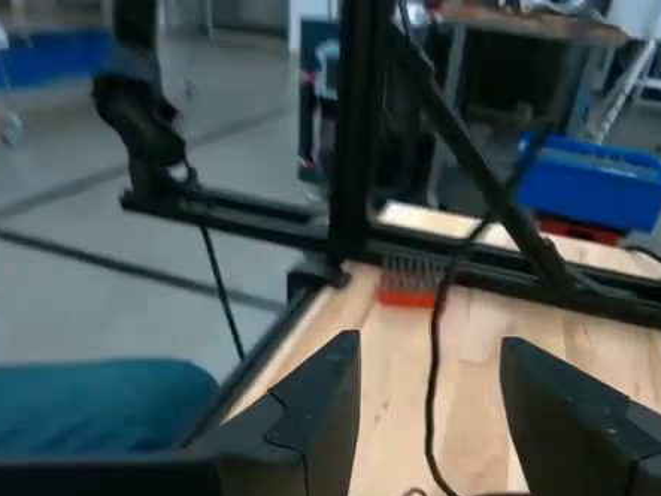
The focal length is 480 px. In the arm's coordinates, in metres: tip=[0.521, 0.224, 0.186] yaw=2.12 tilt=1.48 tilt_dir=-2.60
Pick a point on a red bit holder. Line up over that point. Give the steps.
Red bit holder: pixel (411, 275)
Going straight down, the gripper lands: below the picture
Error right in the picture ~ 0.020 m
Error up in the picture ~ 0.336 m
Picture right, in the arm's axes = (cos(yaw), sin(yaw)) = (cos(2.12), sin(2.12)) = (-0.522, 0.853)
Picture up, in the arm's axes = (-sin(yaw), cos(yaw)) = (-0.853, -0.522)
Move = error right * picture right + error up * picture up = 0.020 * (-0.522, 0.853) + 0.336 * (-0.853, -0.522) = (-0.297, -0.158) m
Goal = tip + move = (0.521, 0.224) + (-0.297, -0.158) = (0.224, 0.066) m
Distance to move = sqrt((-0.297)**2 + (-0.158)**2) = 0.336 m
Already lined up (within 0.02 m)? 0.336 >= 0.02, so no
